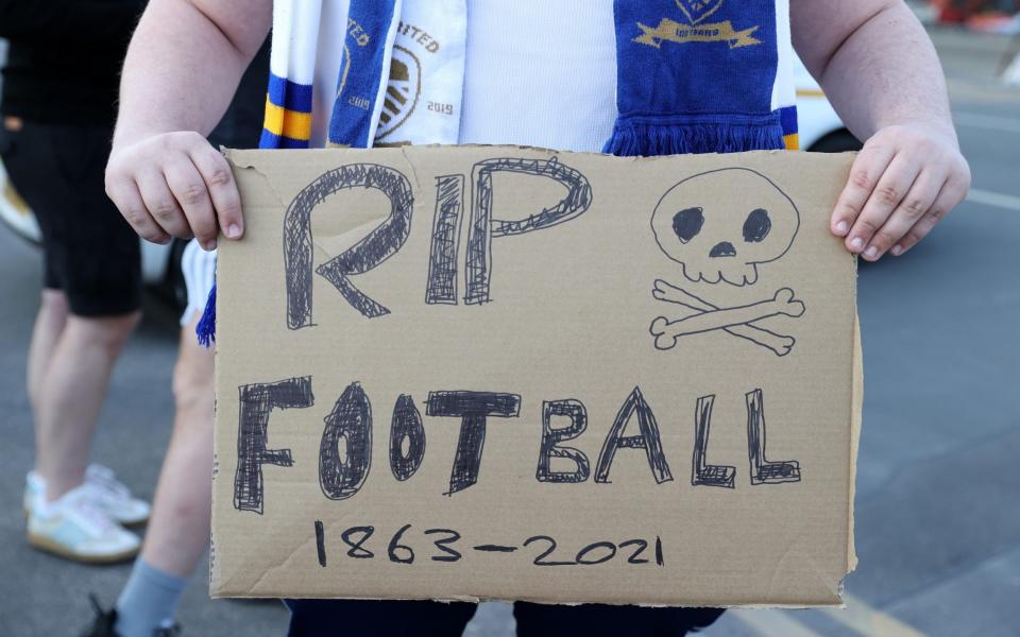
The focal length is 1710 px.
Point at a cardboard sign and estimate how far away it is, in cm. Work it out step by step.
Location: (536, 380)
Edge pixels: (217, 375), (854, 380)
Span in the image = sqrt((854 - 217)^2 + (380 - 375)^2) = 637 px
Physical span: about 54.0 cm
Depth = focal length * physical span / span in the image = 1710 * 54.0 / 637 = 145.0 cm
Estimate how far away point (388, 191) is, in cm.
144.3
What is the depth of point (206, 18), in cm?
153.6
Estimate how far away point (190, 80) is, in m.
1.512
